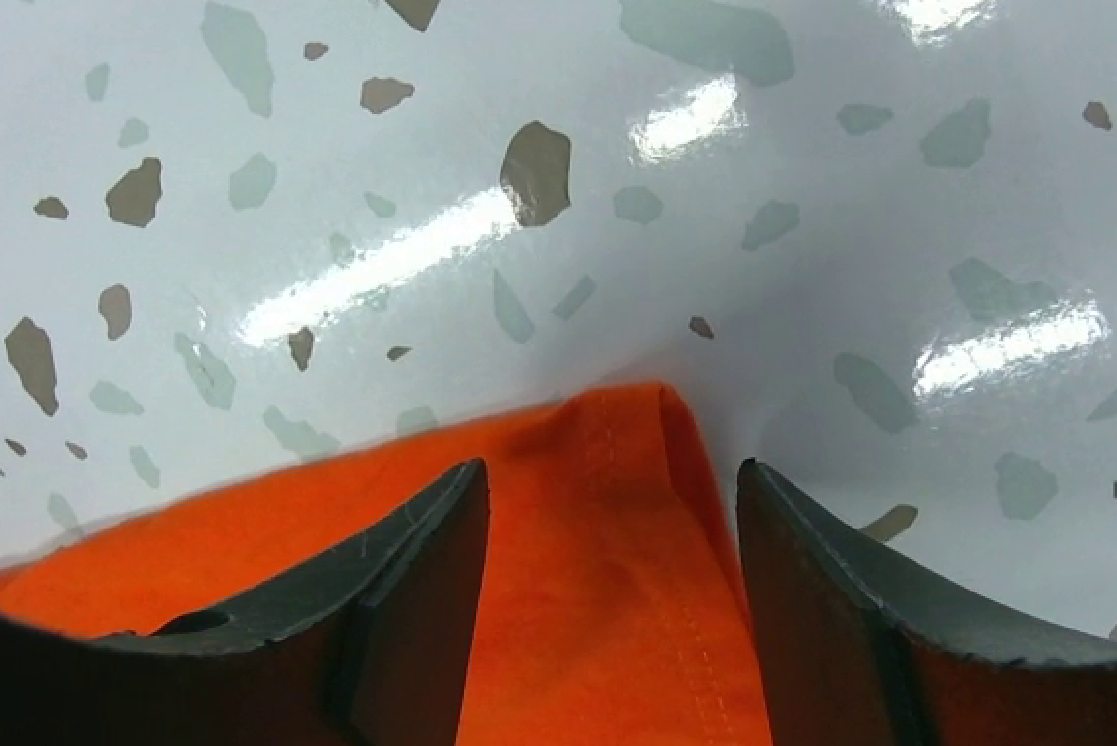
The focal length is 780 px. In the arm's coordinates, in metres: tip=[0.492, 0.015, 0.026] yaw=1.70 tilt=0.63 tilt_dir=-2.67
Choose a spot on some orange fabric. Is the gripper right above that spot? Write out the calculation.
Orange fabric: pixel (616, 725)
Where the gripper would land: (619, 466)
Offset right in the picture: about -0.002 m
Offset up in the picture: about -0.069 m
Picture right, in the arm's axes = (cos(yaw), sin(yaw)) = (cos(1.70), sin(1.70)) = (-0.129, 0.992)
Picture up, in the arm's axes = (-sin(yaw), cos(yaw)) = (-0.992, -0.129)
Move = offset right * picture right + offset up * picture up = -0.002 * (-0.129, 0.992) + (-0.069) * (-0.992, -0.129) = (0.069, 0.007) m
Target = tip + move = (0.492, 0.015) + (0.069, 0.007) = (0.561, 0.022) m
Length of the move = sqrt(0.069^2 + 0.007^2) = 0.069 m
Lined up (within 0.02 m)? 0.069 >= 0.02, so no
